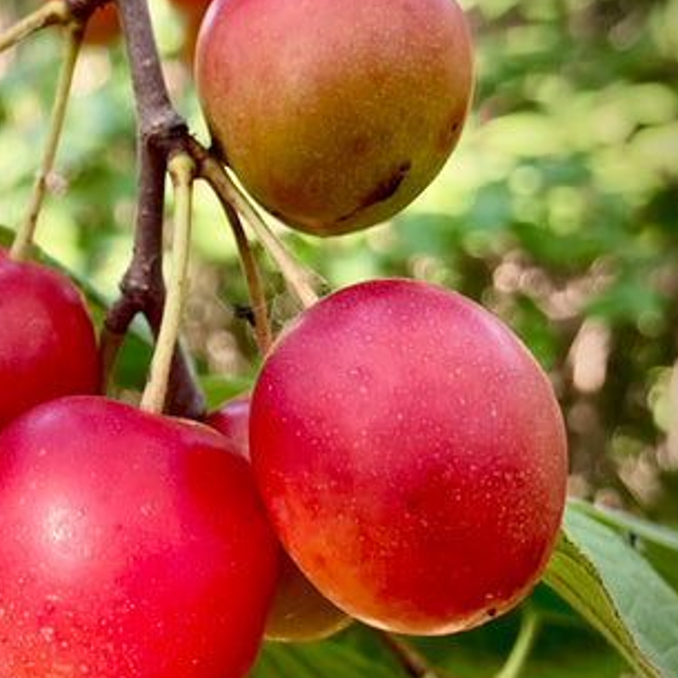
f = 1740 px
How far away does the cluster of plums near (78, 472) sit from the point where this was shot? Approximately 12.3cm.
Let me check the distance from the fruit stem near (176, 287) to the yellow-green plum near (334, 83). Around 2.3cm, point to point.
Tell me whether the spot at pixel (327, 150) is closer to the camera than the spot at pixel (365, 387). No
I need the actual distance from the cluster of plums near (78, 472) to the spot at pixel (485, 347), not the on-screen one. About 3.0cm, straight-line.
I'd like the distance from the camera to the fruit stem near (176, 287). About 13.2cm from the camera.
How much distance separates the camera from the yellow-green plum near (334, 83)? About 14.1cm from the camera.
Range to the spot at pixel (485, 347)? Estimated at 12.3cm.
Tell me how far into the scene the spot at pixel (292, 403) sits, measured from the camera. That's 12.4cm.
